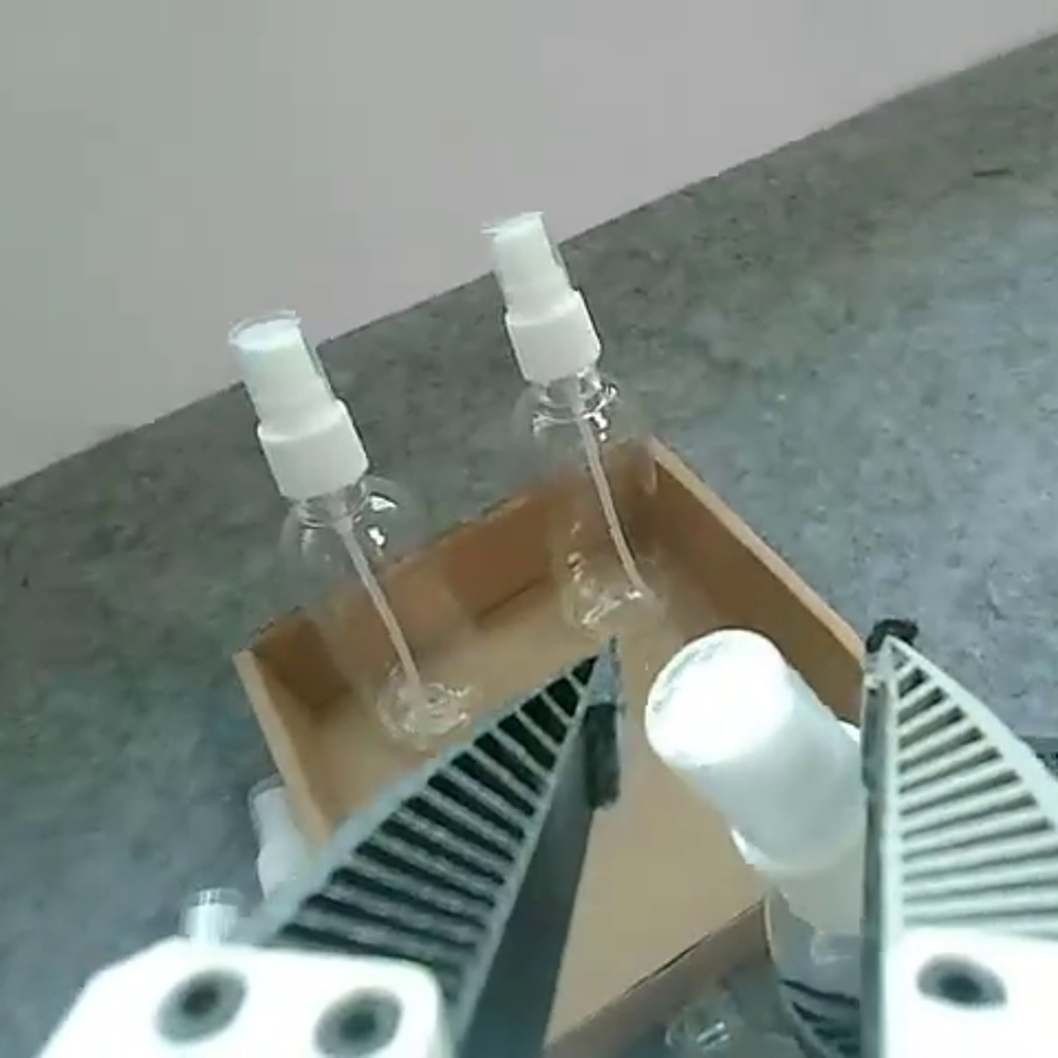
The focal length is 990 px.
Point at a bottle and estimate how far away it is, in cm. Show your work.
Position in the image: (351, 523)
Edge pixels: (283, 555), (408, 498)
Span in the image = √((408 − 283)² + (555 − 498)²) = 137 px
Physical span ≈ 3.5 cm
Depth = focal length × physical span / span in the image = 990 × 3.5 / 137 = 25.3 cm
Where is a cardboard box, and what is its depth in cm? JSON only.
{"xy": [671, 898], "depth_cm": 28.1}
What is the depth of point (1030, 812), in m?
0.094
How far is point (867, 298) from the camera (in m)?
0.455
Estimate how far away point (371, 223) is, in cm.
45.4
